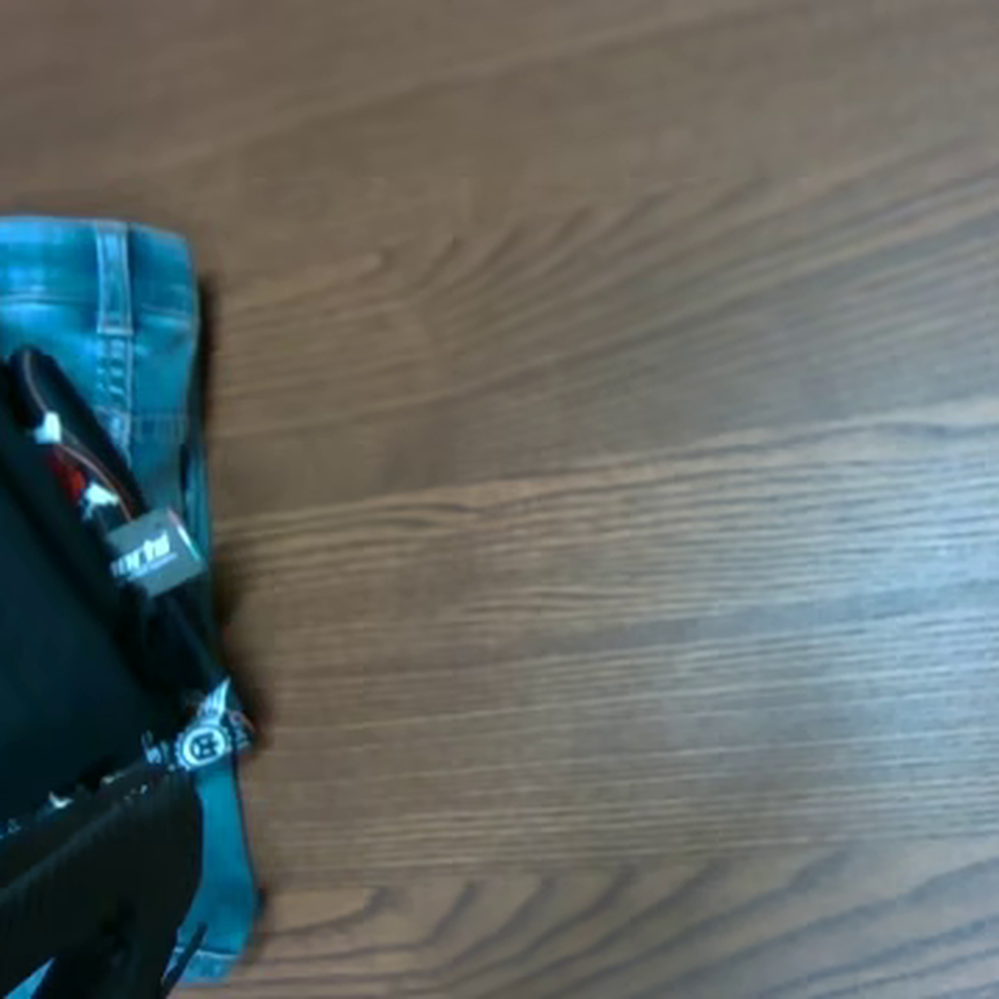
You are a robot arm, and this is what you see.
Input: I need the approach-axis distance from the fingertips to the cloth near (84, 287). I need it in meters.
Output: 0.307 meters
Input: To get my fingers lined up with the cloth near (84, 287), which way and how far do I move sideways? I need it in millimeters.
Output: Left: 231 millimeters
